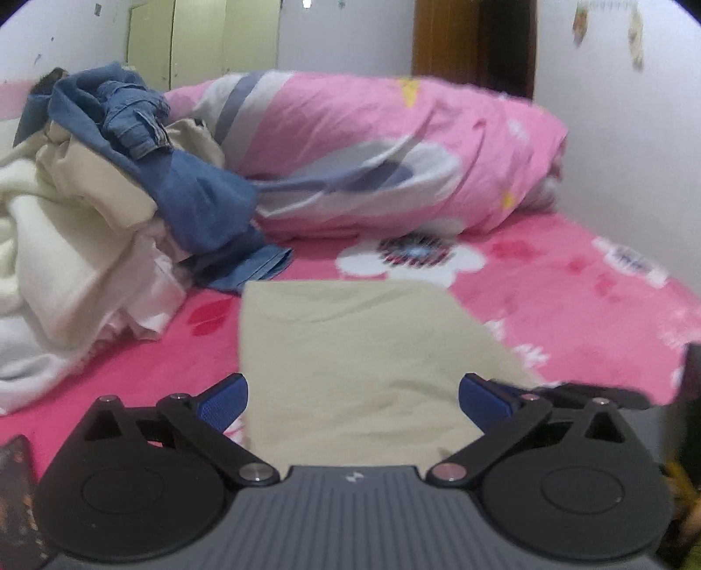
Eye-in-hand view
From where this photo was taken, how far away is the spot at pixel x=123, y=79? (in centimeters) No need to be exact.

29 cm

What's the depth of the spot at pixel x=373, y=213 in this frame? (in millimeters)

511 mm

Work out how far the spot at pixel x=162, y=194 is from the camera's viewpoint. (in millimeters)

294 mm

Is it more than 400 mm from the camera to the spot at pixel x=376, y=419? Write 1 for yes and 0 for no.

0

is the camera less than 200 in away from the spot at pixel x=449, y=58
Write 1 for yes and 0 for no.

1

